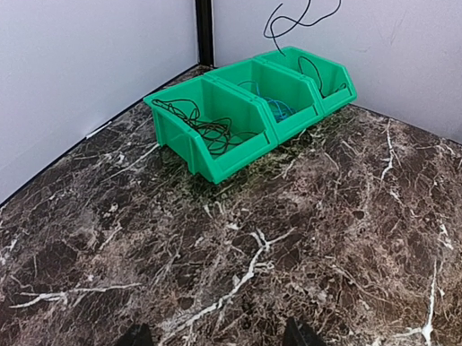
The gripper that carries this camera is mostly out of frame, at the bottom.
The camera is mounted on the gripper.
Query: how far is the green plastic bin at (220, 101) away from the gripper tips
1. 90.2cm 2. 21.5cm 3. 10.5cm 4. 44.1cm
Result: 4
